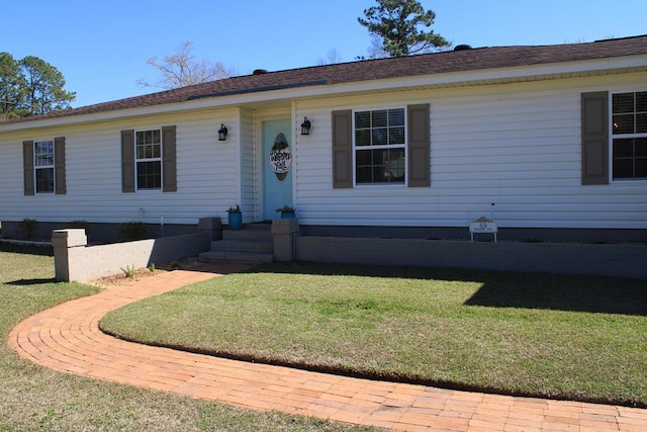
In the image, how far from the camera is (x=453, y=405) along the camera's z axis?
360 cm

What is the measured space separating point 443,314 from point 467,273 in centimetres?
250

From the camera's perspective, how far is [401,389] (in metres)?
3.93

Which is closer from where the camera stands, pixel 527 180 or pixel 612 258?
pixel 612 258

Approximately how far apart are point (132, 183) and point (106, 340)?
7.91 meters

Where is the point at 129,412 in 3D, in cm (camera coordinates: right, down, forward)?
(-133, 135, 354)

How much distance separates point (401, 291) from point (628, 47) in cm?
605

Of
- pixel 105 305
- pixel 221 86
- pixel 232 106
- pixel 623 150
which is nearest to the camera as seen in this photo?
pixel 105 305

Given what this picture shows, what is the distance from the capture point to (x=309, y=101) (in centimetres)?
1059

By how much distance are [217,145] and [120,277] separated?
405cm

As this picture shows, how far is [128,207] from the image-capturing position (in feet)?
41.7

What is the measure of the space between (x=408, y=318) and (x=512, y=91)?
5.39 metres

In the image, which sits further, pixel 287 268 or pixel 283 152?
pixel 283 152

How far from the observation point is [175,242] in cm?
1013

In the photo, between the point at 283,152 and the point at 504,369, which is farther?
the point at 283,152

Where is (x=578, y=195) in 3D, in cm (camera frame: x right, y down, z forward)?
(433, -34, 874)

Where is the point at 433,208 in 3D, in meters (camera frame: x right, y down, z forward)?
(2.06, -0.13, 9.70)

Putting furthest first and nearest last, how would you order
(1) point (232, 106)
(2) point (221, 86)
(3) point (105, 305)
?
(2) point (221, 86) → (1) point (232, 106) → (3) point (105, 305)

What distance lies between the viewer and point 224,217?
1154cm

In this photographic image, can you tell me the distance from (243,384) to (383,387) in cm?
110

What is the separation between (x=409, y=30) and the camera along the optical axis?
3316 centimetres

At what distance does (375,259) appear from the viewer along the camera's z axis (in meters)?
8.99

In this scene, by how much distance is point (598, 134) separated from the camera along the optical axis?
852cm
